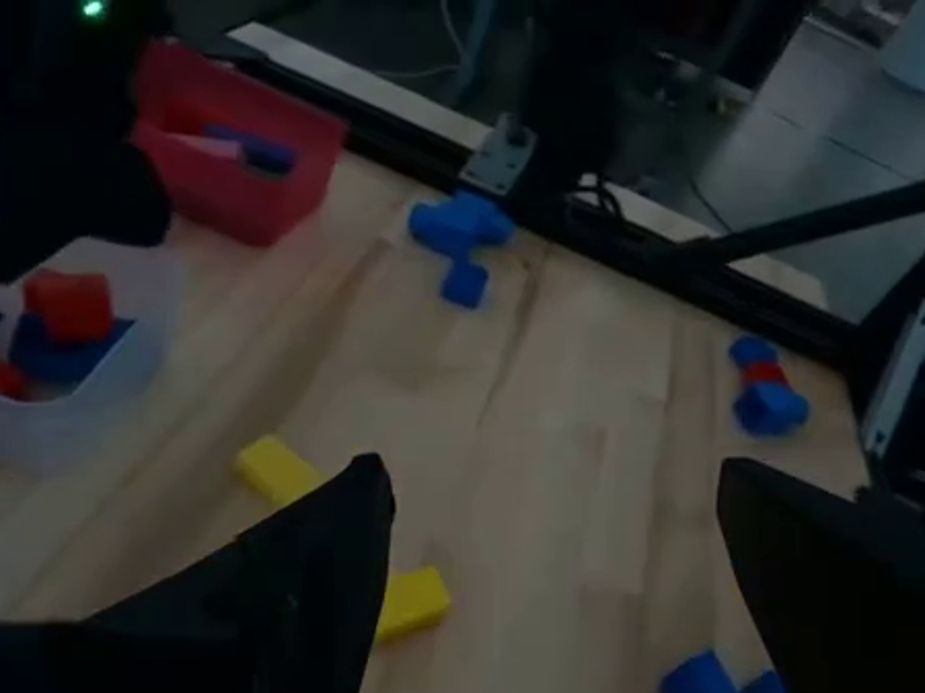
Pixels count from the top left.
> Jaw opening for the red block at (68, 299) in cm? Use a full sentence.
A grasp on the red block at (68, 299) requires a jaw opening of about 4.8 cm.
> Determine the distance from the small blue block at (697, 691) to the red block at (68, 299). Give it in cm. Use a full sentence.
The direct distance between the small blue block at (697, 691) and the red block at (68, 299) works out to 39.3 cm.
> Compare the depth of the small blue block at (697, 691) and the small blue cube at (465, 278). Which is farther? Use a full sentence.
Of the small blue block at (697, 691) and the small blue cube at (465, 278), the more remote from the camera is the small blue cube.
